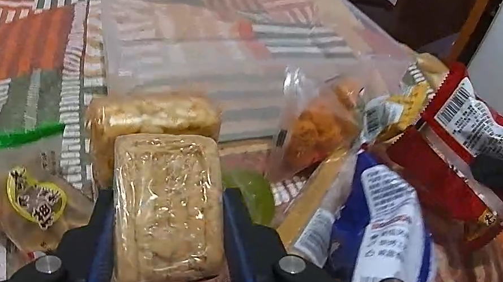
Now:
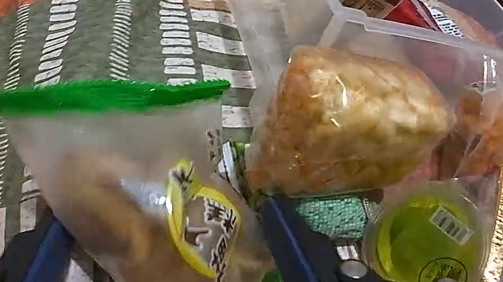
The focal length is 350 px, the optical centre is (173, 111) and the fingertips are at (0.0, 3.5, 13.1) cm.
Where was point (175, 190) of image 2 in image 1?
[11, 181]
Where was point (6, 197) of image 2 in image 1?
out of view
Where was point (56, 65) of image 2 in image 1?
out of view
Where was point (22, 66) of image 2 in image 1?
out of view
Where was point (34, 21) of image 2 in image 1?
out of view
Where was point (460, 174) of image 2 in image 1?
[283, 165]
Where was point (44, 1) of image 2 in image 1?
out of view
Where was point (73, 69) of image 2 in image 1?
[2, 126]
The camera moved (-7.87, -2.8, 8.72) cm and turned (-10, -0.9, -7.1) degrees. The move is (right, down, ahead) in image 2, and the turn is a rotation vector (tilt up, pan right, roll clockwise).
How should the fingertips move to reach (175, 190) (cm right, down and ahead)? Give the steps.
In image 1: (11, 181)
Lens distortion: too large to triangulate
Depth by eye ≈ 8.9 cm
Right of the camera = (x − centre x) × depth / focal length = (175 − 173) × 8.9 / 350 = 0.1 cm
Down from the camera = (y − centre y) × depth / focal length = (190 − 111) × 8.9 / 350 = 2.0 cm
Offset = (right, down, depth) − fingertips = (0.1, 2.0, 8.9) − (0.0, 3.5, 13.1) = (0.1, -1.5, -4.2) cm
Between the fingers? no
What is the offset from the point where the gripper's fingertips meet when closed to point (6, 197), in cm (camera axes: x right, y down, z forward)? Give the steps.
In image 1: out of view, so can't triangulate
Depth by eye ≈ 13.8 cm
Right of the camera ≈ -7.3 cm
Down from the camera ≈ 3.8 cm
Offset = (right, down, depth) − fingertips = (-7.3, 3.8, 13.8) − (0.0, 3.5, 13.1) = (-7.3, 0.3, 0.7) cm
Between the fingers? no
